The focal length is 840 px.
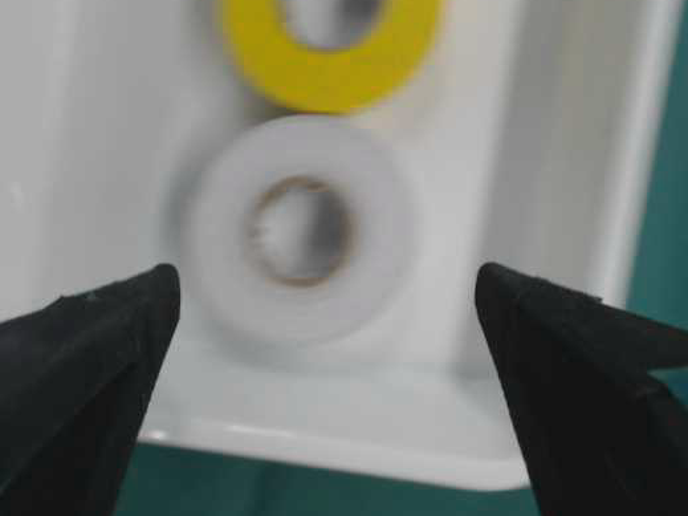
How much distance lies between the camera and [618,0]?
0.267m

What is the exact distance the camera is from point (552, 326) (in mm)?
122

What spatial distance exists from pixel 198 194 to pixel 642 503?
0.682 feet

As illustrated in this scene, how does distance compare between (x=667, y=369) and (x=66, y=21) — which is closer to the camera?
(x=667, y=369)

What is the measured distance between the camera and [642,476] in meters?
0.095

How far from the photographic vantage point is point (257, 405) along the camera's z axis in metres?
0.275

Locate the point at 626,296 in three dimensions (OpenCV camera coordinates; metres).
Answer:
(0.098, 0.013, 0.295)

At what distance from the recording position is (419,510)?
0.298m

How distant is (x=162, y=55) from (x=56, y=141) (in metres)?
0.049

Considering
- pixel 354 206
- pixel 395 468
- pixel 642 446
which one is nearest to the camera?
pixel 642 446

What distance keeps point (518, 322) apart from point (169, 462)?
0.644 ft

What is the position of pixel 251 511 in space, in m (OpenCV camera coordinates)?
(-0.033, 0.090, 0.300)

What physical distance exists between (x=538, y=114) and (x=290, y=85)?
0.086 meters

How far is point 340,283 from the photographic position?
279 millimetres

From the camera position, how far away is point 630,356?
0.355 feet

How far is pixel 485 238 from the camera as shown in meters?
0.295

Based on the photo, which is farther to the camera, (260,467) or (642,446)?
(260,467)
